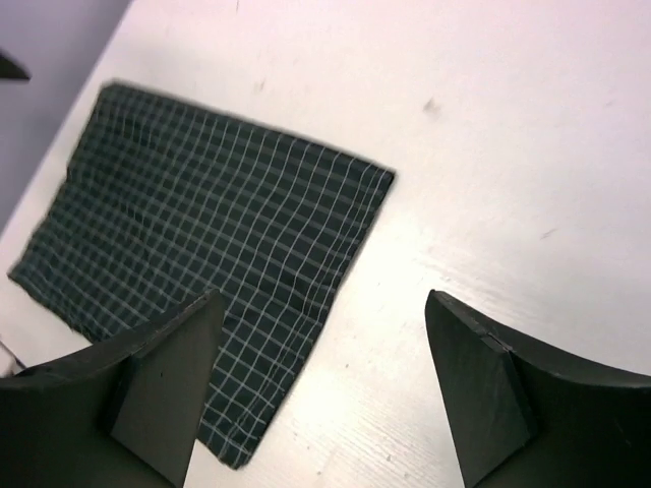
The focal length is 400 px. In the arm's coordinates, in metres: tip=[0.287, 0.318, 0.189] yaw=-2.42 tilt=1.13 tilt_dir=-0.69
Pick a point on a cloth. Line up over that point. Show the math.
Cloth: at (204, 255)
Spot straight below the gripper: (403, 321)
Gap right in the image ≈ -0.194 m
Gap up in the image ≈ 0.069 m
Image right, in the arm's axes = (cos(yaw), sin(yaw)) = (cos(-2.42), sin(-2.42)) = (-0.751, -0.661)
Image up, in the arm's axes = (-sin(yaw), cos(yaw)) = (0.661, -0.751)
Move = gap right · image right + gap up · image up = -0.194 · (-0.751, -0.661) + 0.069 · (0.661, -0.751) = (0.191, 0.076) m
Target = tip + move = (0.287, 0.318) + (0.191, 0.076) = (0.478, 0.394) m
Length of the move = √(0.191² + 0.076²) = 0.206 m
Lined up to begin with (within 0.02 m)? 0.206 ≥ 0.02, so no
